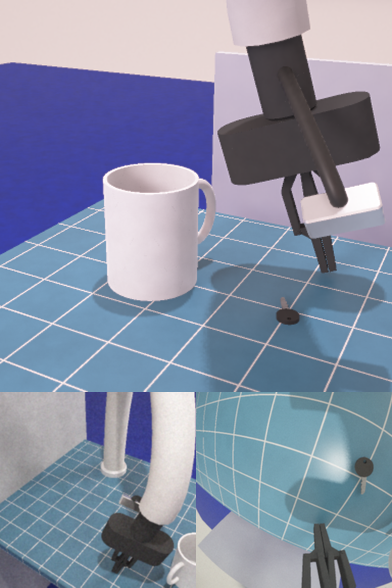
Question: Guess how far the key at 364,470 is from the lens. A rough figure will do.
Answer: Approximately 3 inches.

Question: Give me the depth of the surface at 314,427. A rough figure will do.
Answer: The surface at 314,427 sits about 3 inches away.

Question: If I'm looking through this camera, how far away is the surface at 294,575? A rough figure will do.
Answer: The surface at 294,575 sits about 15 inches away.

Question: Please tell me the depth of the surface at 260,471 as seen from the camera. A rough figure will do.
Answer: Roughly 5 inches from the viewpoint.

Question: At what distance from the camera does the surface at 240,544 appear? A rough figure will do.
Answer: About 18 inches from the camera.

